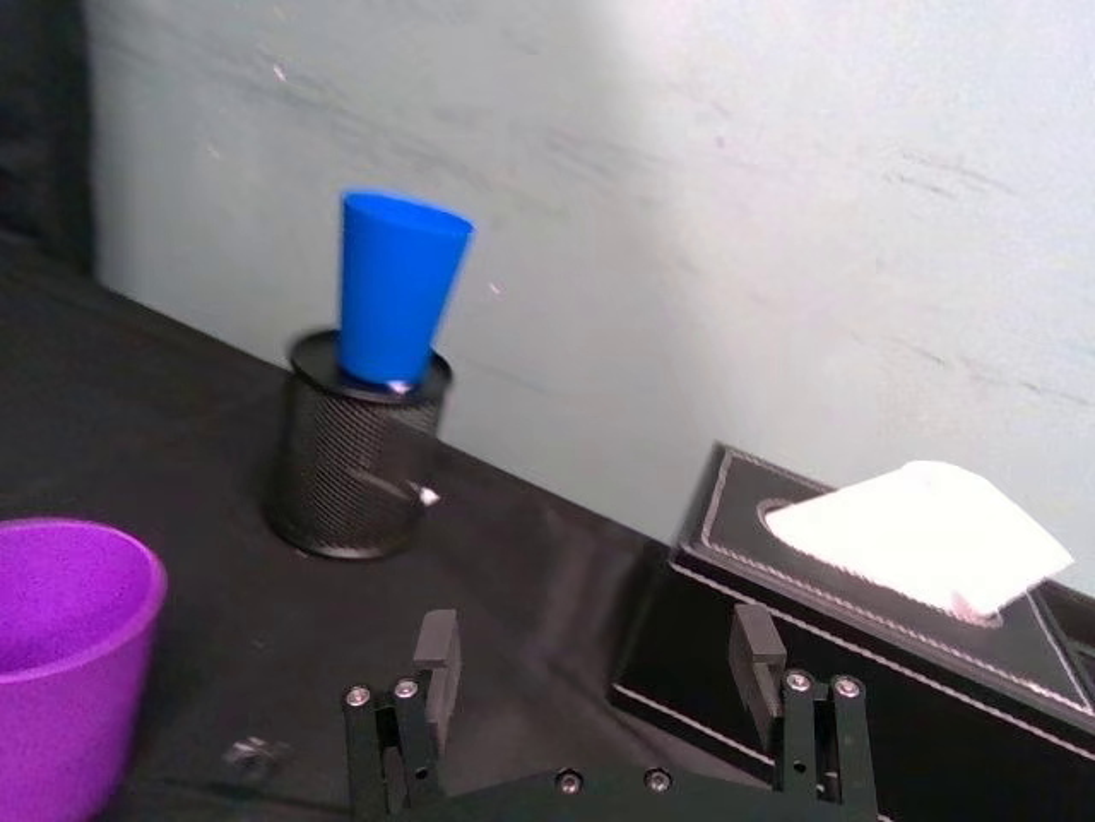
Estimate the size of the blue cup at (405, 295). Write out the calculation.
Physical span ≈ 9.4 cm
Opposite edges: (403, 381), (408, 198)
Span in pixels = sqrt((408 - 403)^2 + (381 - 198)^2) = 183 px
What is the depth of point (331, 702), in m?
0.274
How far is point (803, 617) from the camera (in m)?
0.270
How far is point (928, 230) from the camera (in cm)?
56.4
